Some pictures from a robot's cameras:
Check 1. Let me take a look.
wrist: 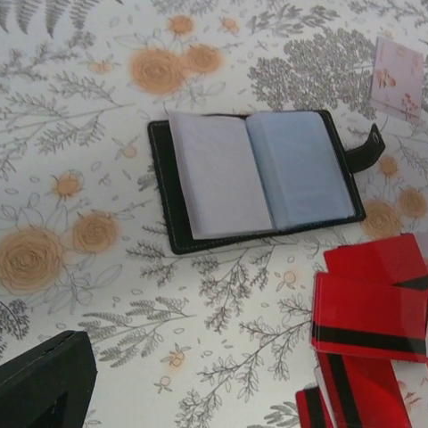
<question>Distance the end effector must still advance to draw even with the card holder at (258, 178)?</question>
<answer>I'd say 206 millimetres.</answer>
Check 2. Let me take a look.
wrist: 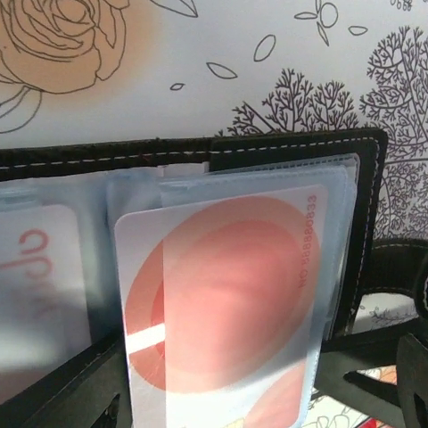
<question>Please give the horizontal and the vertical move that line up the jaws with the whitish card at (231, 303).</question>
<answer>Jog 10 millimetres to the left and 12 millimetres up.</answer>
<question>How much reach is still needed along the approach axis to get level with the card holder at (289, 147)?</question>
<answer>25 millimetres in the pointing direction.</answer>
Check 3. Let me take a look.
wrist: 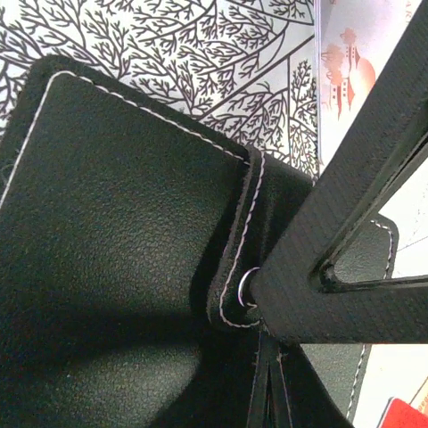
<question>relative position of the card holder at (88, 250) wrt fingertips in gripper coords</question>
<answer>The move is 35 millimetres to the left, 34 millimetres up and 9 millimetres back.</answer>
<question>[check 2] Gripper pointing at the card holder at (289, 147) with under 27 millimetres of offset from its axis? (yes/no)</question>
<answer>No.</answer>
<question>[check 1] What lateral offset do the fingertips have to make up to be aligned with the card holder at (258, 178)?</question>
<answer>8 millimetres to the left, more or less.</answer>
